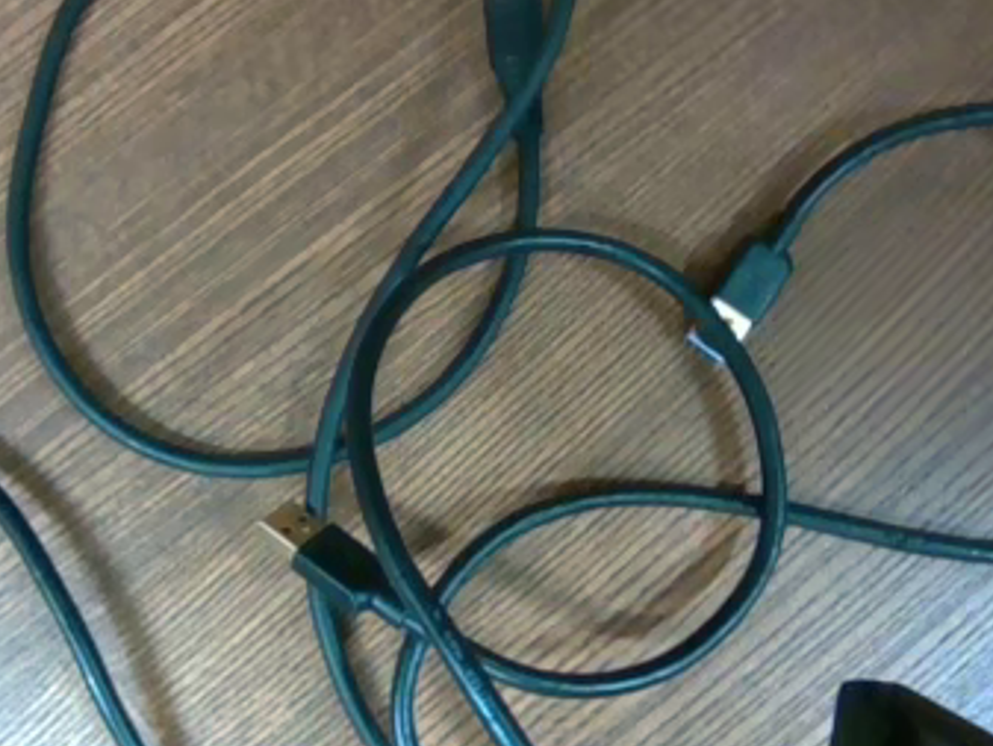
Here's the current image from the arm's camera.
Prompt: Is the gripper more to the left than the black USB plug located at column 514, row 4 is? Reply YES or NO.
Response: YES

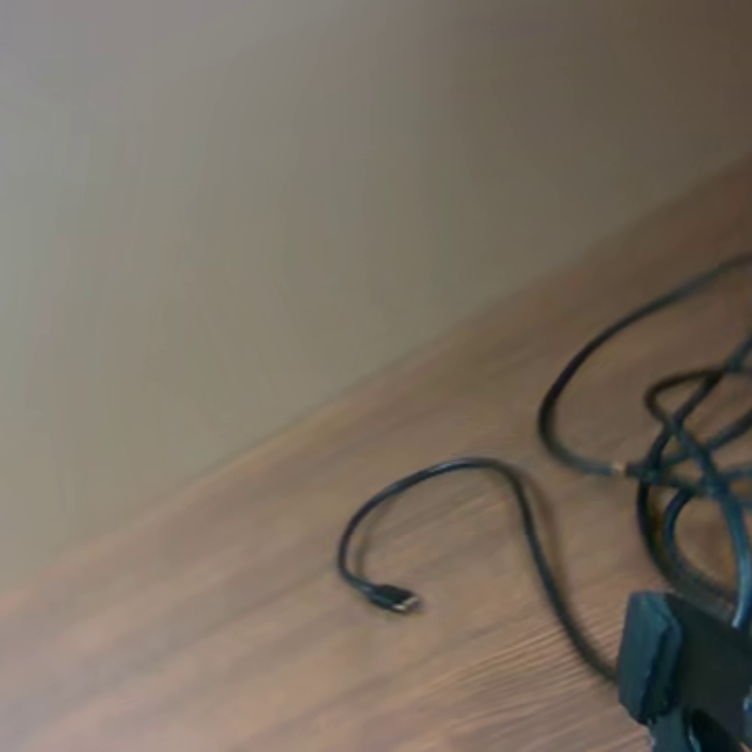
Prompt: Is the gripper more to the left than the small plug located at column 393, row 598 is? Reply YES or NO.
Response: YES

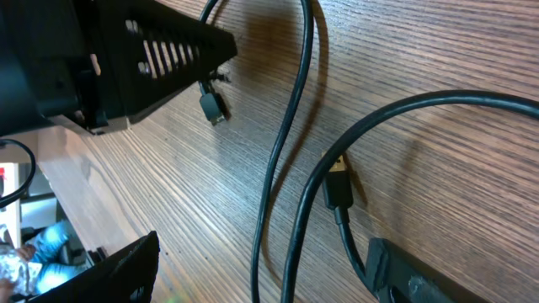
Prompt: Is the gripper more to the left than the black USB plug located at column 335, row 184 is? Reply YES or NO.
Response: YES

